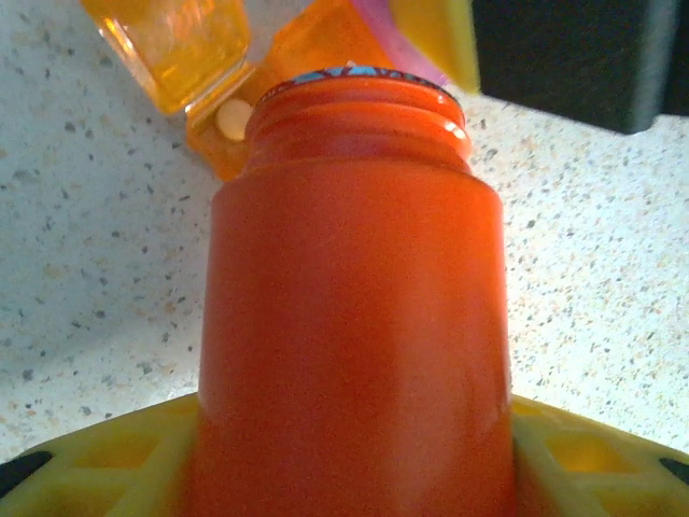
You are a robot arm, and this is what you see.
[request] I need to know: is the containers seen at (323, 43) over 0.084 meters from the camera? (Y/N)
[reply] Y.
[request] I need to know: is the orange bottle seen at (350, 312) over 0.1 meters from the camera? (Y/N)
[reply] N.
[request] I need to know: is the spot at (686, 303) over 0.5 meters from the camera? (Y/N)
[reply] N.
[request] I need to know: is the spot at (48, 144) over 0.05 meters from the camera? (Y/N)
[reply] Y.
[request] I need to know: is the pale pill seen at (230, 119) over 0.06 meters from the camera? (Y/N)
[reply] Y.
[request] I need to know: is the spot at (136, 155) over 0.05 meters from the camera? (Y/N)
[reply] Y.
